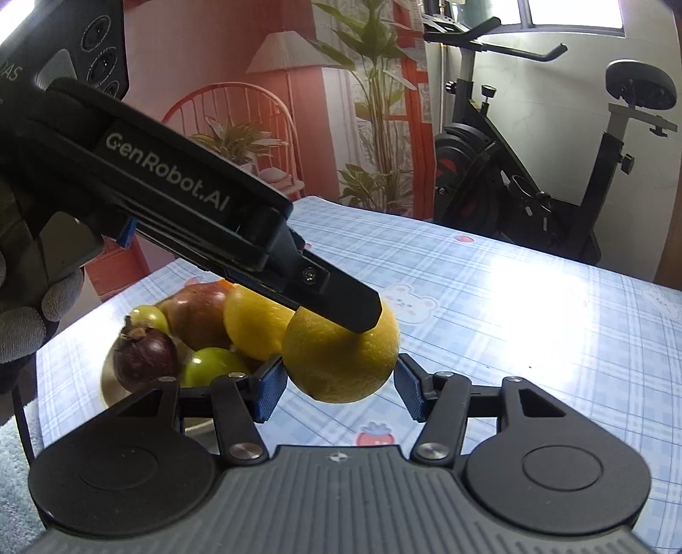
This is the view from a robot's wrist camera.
the spot at pixel x=202, y=328 depth value	238 millimetres
viewer distance to the spot at pixel x=154, y=289	402 millimetres
the spot at pixel x=297, y=364 depth value	120 millimetres
the spot at pixel x=423, y=119 camera depth	979 millimetres
distance camera to the spot at pixel x=368, y=355	116 millimetres
